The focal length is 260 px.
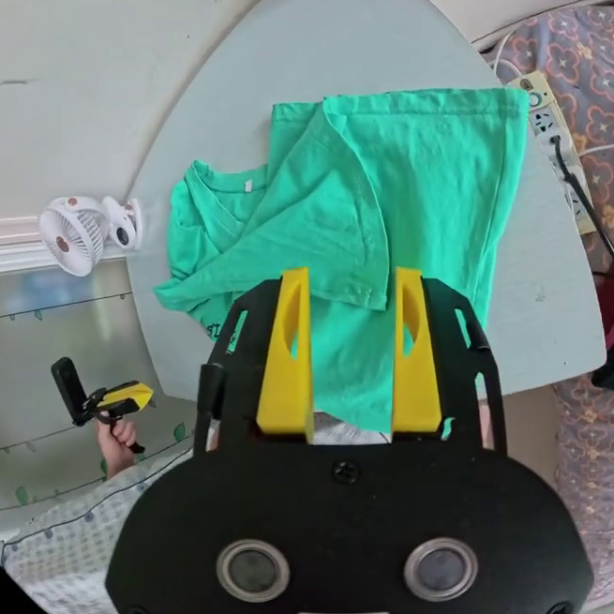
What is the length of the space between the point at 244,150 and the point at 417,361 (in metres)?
0.318

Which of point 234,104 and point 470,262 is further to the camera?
point 234,104

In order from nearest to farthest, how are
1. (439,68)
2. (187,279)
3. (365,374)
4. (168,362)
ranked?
(439,68) < (365,374) < (187,279) < (168,362)

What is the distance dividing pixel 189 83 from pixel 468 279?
560mm

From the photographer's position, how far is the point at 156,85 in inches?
13.06

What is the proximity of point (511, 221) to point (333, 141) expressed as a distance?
162 mm

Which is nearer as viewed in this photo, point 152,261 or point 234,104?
point 234,104

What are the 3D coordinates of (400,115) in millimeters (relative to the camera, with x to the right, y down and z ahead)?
(74, -157, 169)

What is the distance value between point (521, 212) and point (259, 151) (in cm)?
27.9

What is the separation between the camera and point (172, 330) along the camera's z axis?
1.740ft

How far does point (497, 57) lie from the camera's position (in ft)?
0.723

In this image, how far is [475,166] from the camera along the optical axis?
150 millimetres

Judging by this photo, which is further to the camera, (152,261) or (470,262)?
(152,261)

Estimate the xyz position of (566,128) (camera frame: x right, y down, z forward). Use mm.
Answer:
(369, -243, 191)

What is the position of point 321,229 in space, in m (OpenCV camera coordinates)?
(0.013, -0.073, 0.239)

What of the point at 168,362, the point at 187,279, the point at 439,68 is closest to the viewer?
the point at 439,68

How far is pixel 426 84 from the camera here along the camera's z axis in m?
0.149

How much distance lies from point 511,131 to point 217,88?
40.1cm

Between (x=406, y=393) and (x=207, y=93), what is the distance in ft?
1.568

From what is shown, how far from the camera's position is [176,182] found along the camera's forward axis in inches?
15.85

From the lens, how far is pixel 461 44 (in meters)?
0.118

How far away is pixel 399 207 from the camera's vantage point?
19.6 centimetres

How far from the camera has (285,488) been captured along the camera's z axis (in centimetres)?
4.8
